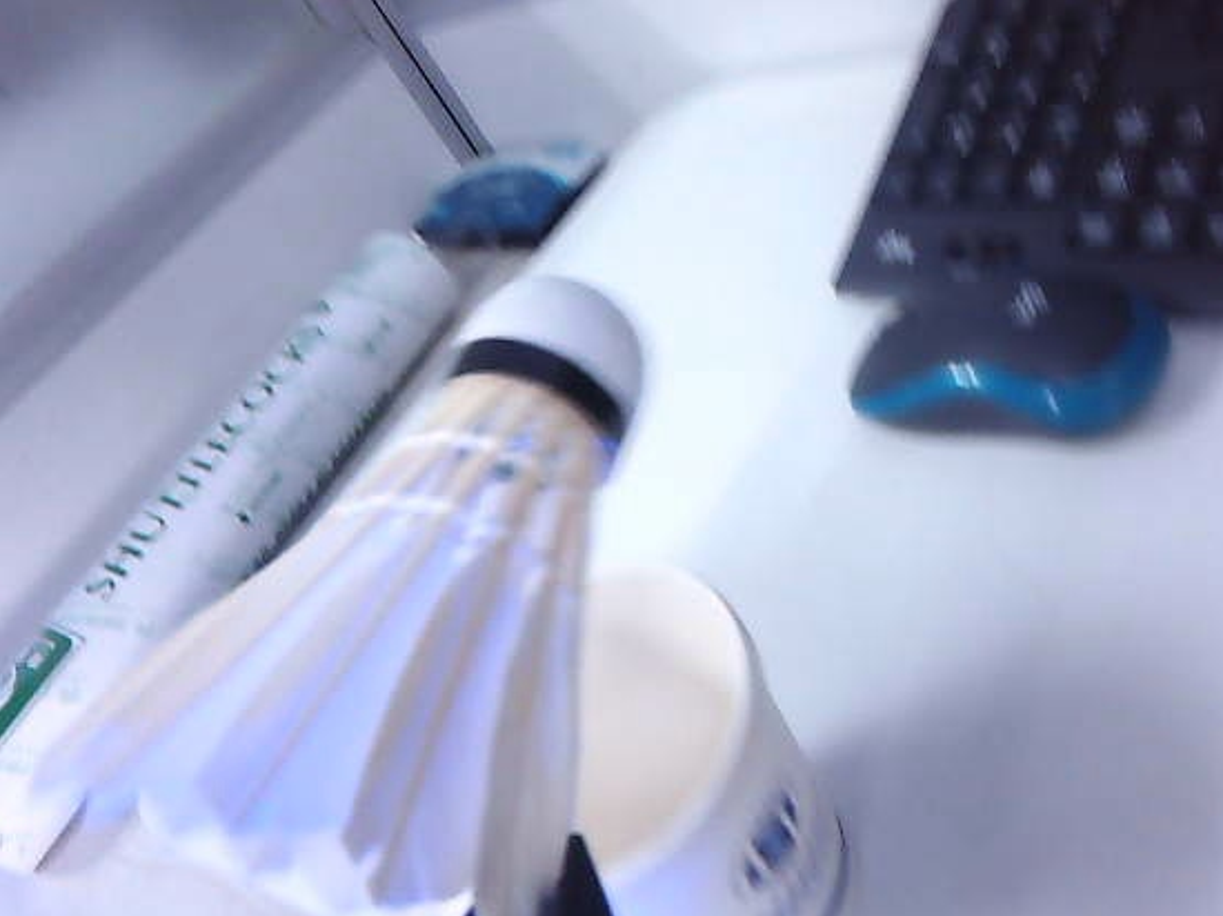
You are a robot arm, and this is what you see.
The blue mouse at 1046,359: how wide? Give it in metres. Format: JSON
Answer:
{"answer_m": 0.043}
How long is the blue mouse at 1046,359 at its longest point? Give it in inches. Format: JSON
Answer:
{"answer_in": 3.5}
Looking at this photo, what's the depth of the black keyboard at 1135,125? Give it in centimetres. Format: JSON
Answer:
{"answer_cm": 32.9}
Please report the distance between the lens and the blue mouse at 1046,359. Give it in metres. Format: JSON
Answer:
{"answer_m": 0.289}
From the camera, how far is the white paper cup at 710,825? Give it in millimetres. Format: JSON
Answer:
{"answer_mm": 179}
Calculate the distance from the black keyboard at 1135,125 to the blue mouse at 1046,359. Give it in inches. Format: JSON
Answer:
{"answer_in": 3.9}
